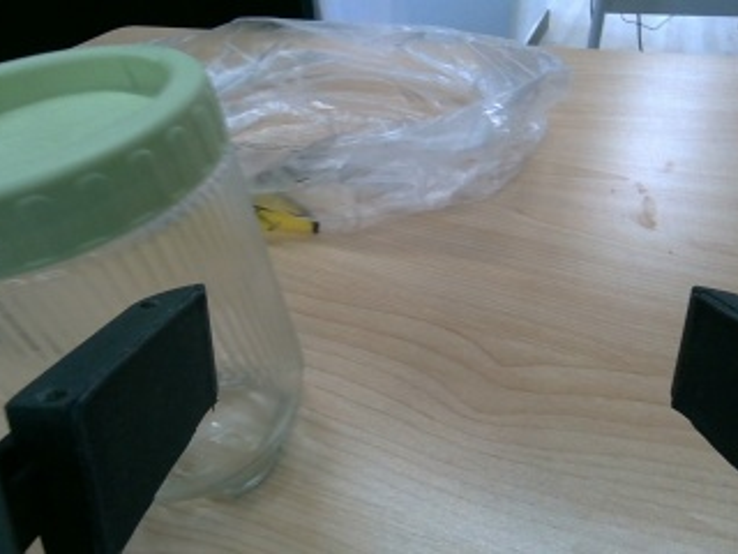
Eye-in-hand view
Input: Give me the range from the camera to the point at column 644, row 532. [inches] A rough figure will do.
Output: ~6 in
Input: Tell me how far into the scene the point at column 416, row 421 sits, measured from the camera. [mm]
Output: ~196 mm
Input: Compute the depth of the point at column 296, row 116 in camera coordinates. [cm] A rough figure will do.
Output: ~40 cm
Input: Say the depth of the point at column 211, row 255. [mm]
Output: ~123 mm
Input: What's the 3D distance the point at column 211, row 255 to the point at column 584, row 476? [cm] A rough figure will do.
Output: ~14 cm
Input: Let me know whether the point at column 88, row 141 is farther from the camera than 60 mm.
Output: yes
